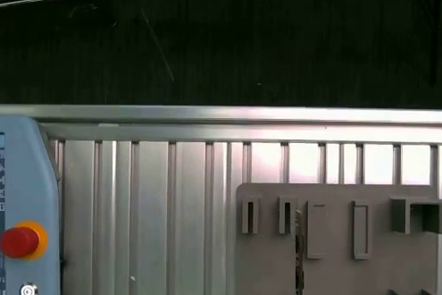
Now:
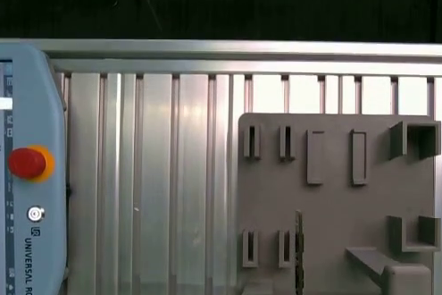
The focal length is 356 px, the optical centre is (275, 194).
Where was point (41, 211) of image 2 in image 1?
[34, 288]
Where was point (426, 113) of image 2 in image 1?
[429, 181]
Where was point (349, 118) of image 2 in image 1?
[350, 189]
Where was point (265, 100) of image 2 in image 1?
[264, 168]
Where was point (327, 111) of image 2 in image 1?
[328, 179]
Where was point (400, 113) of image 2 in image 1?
[403, 182]
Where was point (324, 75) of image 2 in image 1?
[325, 142]
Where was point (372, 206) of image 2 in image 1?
[374, 279]
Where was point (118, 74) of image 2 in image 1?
[113, 141]
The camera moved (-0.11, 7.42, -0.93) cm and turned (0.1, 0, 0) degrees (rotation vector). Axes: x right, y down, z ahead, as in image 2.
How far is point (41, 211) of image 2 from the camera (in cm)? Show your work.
Same point in image 1: (34, 288)
Lens distortion: small
Without the rotation = (34, 288) rotated by (-0.1, 0, 0) degrees = (34, 289)
Shift in y = 289 - 211 = 78 px
Pixels from centre = 289 - 194 = 95 px
Depth = (focal length · move down - pixels from centre · move ahead) / shift = (356 · 7.42 - 95 · (-0.93)) / 78 = (2641.52 - (-88.35)) / 78 = 2729.87 / 78 = 35.0 cm
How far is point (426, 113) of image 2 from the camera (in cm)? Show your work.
Same point in image 1: (429, 181)
Lens distortion: small
Without the rotation = (429, 181) rotated by (-0.1, 0, 0) degrees = (429, 182)
Shift in y = 182 - 113 = 69 px
Pixels from centre = 182 - 194 = -12 px
Depth = (focal length · move down - pixels from centre · move ahead) / shift = (356 · 7.42 - (-12) · (-0.93)) / 69 = (2641.52 - 11.16) / 69 = 2630.36 / 69 = 38.1 cm
